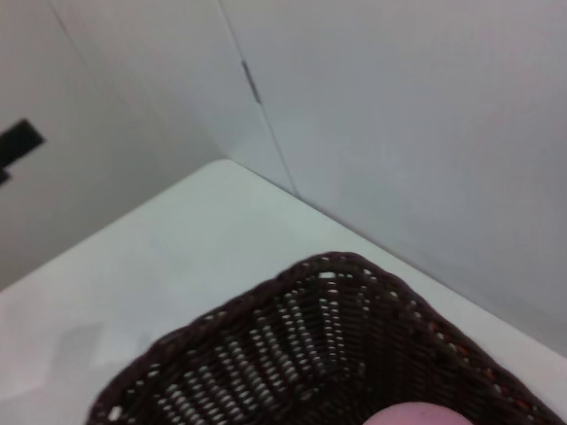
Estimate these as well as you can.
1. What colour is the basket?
Dark brown
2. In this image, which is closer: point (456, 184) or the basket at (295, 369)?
Point (456, 184).
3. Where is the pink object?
The pink object is inside the dark woven basket.
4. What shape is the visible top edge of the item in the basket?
Rounded, like a dome
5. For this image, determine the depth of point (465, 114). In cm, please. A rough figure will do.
34 cm.
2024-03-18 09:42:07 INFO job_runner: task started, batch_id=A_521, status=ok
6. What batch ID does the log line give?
A_521
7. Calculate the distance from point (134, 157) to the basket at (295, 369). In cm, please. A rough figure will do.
73 cm.
